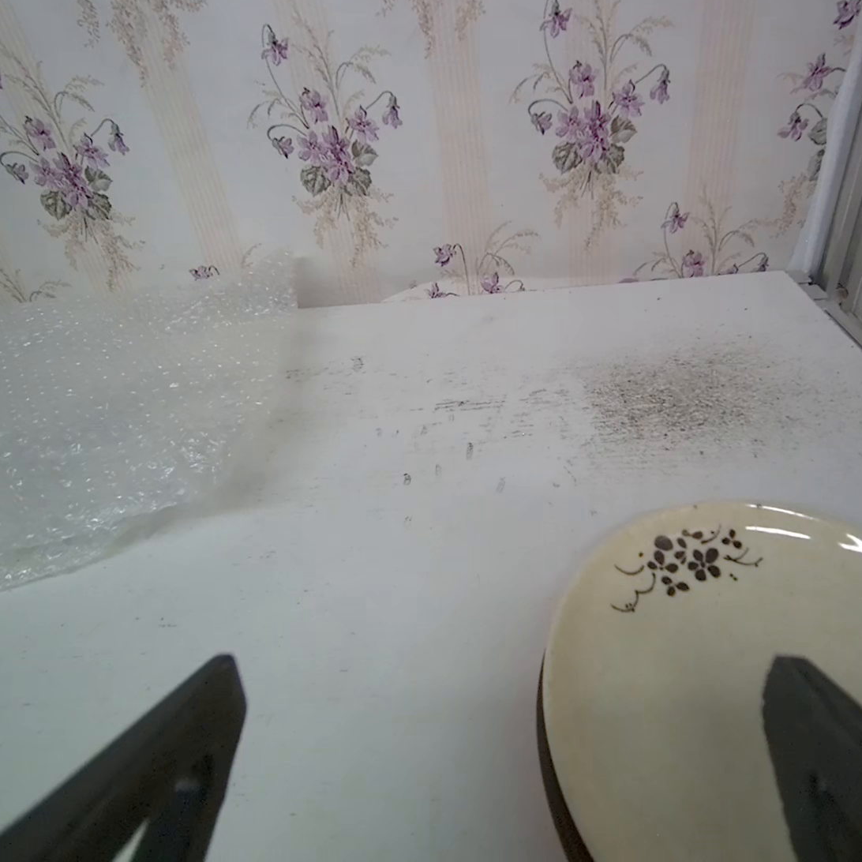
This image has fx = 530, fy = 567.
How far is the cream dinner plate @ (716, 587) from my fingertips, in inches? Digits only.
6.1
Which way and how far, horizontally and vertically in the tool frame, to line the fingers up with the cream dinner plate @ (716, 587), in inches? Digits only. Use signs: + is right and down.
3.5, 3.1
